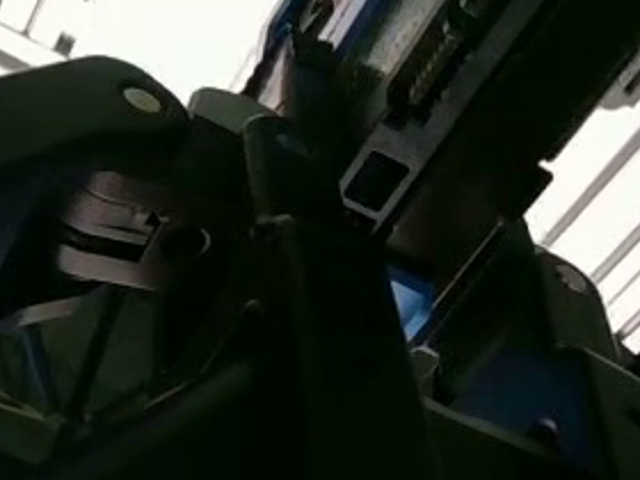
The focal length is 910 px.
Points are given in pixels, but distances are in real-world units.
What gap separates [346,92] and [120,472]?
9.1cm

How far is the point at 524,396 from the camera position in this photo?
115 millimetres

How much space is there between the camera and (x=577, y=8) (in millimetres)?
115

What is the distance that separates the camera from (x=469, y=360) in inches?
5.10

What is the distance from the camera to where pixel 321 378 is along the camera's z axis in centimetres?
8.2

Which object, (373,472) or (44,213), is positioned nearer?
(373,472)

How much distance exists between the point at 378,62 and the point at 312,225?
4.9cm

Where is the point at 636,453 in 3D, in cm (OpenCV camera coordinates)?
(3.2, 2.2, 9.4)

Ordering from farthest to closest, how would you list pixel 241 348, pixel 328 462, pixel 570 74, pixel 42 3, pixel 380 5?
pixel 42 3
pixel 380 5
pixel 570 74
pixel 241 348
pixel 328 462

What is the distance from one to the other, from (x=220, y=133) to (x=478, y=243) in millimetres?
43

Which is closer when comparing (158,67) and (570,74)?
(570,74)

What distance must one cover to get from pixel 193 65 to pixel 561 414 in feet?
1.252

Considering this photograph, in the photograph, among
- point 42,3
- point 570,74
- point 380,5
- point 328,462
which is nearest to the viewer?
point 328,462

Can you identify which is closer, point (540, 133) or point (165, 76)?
point (540, 133)

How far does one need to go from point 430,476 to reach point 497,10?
6.7 centimetres

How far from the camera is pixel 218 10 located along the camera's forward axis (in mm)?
441

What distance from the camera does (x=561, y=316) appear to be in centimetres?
11.9

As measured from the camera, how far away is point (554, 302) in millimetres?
121

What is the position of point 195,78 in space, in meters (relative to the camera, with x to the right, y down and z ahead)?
(-0.064, -0.083, 0.463)

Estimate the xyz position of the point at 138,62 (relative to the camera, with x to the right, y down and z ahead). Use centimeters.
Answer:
(-9.3, -9.1, 46.1)

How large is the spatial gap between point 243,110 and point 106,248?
1.22 inches

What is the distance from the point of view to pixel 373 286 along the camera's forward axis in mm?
97

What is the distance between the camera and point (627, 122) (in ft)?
1.529
